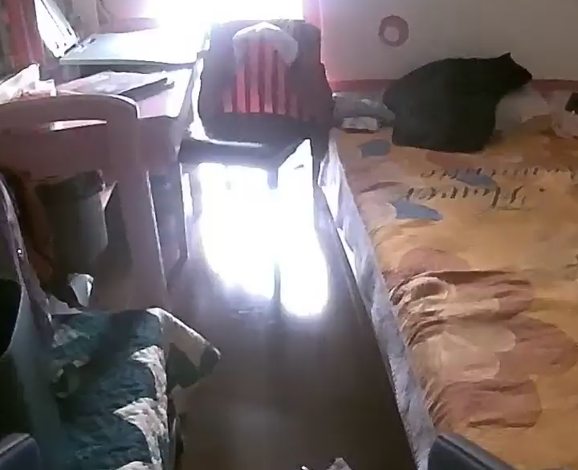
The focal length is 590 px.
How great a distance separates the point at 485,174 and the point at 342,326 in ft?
1.960

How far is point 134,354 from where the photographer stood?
41.30 inches

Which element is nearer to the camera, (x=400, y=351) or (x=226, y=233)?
(x=400, y=351)

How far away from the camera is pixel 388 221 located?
4.652ft

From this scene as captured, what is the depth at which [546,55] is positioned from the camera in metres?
2.141

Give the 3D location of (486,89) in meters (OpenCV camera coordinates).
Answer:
(0.681, -0.505, 1.963)

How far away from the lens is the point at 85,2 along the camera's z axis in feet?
6.432

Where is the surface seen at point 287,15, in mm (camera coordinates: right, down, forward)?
(8, -810, 2135)

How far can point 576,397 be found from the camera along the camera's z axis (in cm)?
87.4

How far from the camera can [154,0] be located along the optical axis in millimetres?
2057

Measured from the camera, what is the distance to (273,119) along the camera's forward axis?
6.830 feet

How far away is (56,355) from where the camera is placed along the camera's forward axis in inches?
41.18

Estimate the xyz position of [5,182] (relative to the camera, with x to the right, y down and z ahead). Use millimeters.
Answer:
(-500, -102, 992)

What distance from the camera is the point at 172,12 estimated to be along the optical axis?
2112 mm

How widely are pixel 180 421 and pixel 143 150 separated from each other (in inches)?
25.37

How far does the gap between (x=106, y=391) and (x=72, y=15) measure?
1464 millimetres

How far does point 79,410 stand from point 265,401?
62.4 cm

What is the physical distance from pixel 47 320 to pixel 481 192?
1.113m

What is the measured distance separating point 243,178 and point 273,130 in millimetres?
385

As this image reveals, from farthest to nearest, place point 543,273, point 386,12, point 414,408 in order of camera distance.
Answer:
point 386,12 → point 543,273 → point 414,408

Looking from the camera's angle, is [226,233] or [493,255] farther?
[226,233]

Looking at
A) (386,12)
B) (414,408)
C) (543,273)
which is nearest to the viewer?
(414,408)
